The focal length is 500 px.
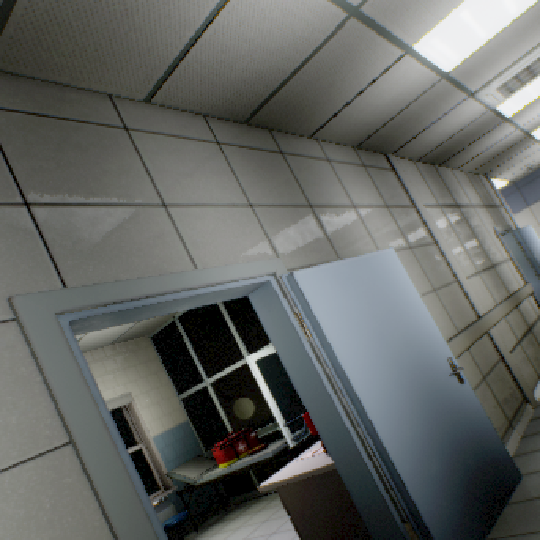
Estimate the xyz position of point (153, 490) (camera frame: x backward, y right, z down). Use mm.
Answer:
(-7402, -1844, 3506)

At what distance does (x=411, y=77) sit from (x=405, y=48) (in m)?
0.55

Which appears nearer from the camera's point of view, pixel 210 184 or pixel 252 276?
pixel 252 276

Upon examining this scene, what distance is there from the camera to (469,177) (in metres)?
9.68

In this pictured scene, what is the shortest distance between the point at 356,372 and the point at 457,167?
6660 millimetres

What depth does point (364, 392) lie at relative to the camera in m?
3.04

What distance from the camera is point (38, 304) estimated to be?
179 centimetres

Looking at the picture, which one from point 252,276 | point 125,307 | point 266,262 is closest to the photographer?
point 125,307

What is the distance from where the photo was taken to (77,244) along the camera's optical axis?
83.7 inches

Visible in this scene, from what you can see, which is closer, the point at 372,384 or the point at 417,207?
the point at 372,384

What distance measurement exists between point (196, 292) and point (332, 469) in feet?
5.08

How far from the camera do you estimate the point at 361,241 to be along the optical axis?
4497mm

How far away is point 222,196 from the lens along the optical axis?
10.5ft

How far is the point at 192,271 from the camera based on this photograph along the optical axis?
101 inches

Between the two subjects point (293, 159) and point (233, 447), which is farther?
point (233, 447)

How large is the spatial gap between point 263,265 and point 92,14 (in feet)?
5.01

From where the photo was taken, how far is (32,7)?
2.14 metres

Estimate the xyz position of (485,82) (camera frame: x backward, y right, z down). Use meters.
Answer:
(-5.85, 2.17, -1.85)

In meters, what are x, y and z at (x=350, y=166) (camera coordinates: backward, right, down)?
(-5.25, 0.75, -0.96)

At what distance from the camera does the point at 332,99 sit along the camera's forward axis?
171 inches

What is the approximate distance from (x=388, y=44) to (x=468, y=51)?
1.23 m

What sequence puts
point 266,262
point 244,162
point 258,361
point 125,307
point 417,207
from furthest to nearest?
point 258,361, point 417,207, point 244,162, point 266,262, point 125,307

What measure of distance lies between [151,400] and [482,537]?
19.9 feet
